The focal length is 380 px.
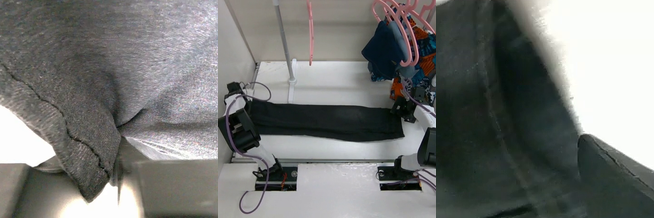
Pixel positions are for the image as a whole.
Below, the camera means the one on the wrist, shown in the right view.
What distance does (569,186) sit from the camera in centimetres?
17.2

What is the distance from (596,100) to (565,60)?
0.084ft

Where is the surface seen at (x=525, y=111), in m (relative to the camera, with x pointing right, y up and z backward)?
(-0.008, -0.001, -0.154)

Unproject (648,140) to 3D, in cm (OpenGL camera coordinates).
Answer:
(5.2, -1.6, -20.4)

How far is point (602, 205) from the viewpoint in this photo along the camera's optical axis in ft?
0.407

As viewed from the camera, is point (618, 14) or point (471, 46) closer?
point (471, 46)

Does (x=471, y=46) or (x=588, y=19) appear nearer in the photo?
(x=471, y=46)

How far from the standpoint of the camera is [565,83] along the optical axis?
19.0 cm

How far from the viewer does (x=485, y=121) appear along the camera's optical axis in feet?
0.472

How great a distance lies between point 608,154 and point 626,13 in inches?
3.11

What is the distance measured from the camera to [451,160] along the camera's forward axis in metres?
0.150

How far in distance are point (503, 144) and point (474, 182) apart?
0.073ft

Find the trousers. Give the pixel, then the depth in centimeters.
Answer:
(437, 112), 14.1 centimeters

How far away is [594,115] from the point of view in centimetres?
19.7

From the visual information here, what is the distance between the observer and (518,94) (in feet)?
0.496

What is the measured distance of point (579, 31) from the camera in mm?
178

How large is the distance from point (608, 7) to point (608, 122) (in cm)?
5.8
